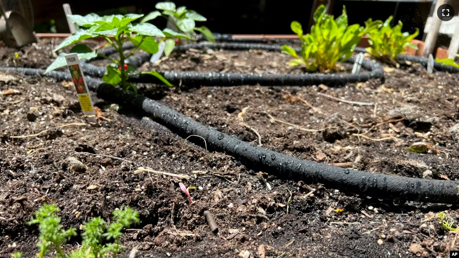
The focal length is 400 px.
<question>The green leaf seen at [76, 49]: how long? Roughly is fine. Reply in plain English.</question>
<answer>The longest measurement of the green leaf seen at [76, 49] is around 8 cm.</answer>
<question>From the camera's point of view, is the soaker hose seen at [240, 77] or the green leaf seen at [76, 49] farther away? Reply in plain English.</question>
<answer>Ranking the green leaf seen at [76, 49] and the soaker hose seen at [240, 77] by depth, the farther comes out as the soaker hose.</answer>
